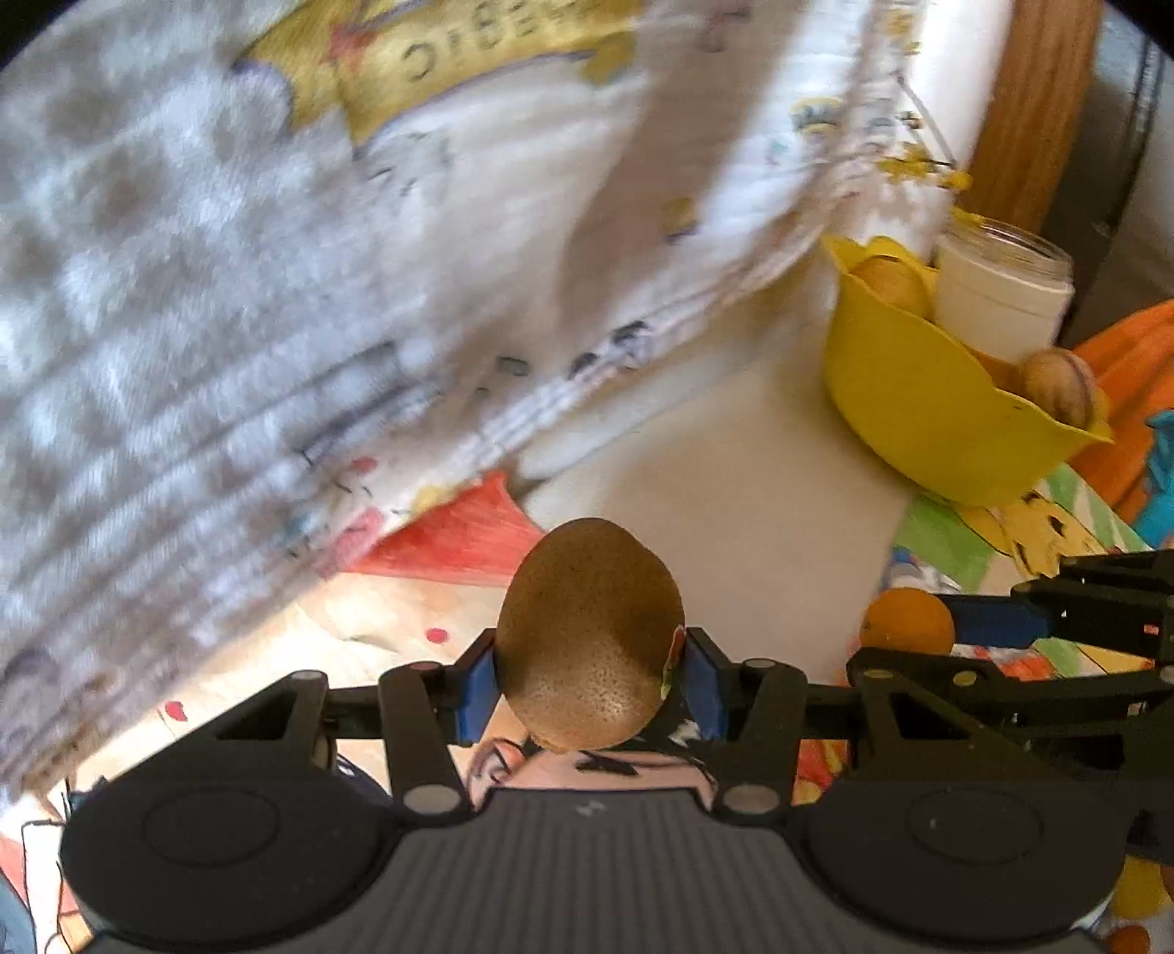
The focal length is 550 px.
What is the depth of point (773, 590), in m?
0.21
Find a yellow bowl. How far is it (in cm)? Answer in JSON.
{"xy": [907, 385], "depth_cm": 23.4}
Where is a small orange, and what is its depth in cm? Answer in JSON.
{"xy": [907, 617], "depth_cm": 15.3}
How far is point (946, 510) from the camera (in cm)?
27.8
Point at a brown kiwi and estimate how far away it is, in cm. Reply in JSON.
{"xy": [588, 621], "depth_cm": 12.7}
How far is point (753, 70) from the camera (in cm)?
13.1
